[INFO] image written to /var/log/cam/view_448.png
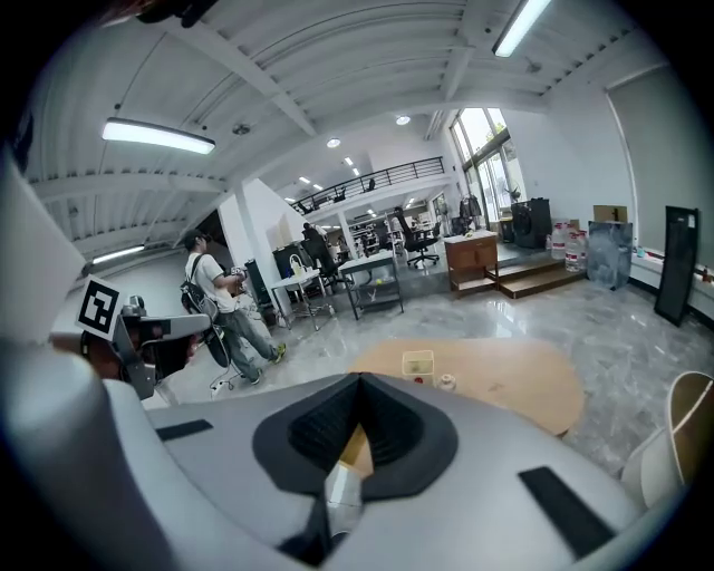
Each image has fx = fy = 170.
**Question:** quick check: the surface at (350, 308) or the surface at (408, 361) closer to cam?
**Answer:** The surface at (408, 361)

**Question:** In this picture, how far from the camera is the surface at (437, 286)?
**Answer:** 237 centimeters

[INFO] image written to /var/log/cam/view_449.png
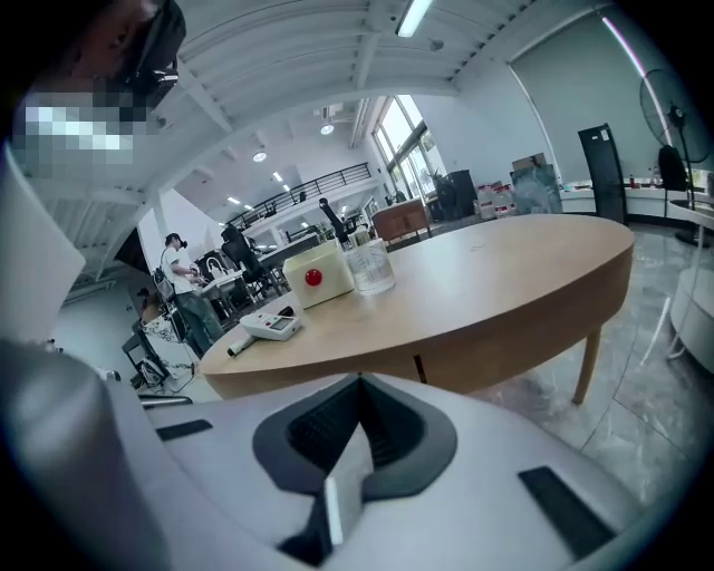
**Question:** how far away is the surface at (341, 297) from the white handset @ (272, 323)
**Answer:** 13 centimeters

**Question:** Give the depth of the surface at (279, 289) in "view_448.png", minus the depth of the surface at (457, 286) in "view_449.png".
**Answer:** 254 centimeters

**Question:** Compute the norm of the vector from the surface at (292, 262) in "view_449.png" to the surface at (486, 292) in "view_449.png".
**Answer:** 33 centimeters

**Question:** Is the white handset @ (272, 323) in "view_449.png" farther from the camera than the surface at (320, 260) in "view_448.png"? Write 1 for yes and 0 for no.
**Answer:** 0

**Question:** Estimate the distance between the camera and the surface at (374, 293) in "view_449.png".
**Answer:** 26 centimeters

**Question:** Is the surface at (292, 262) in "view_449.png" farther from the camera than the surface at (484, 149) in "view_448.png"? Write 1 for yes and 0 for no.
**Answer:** 0

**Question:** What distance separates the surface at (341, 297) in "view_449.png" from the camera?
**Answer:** 31 centimeters

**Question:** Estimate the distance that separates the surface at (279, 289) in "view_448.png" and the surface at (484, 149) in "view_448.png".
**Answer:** 649 centimeters

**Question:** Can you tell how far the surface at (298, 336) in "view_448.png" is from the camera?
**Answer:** 233 centimeters

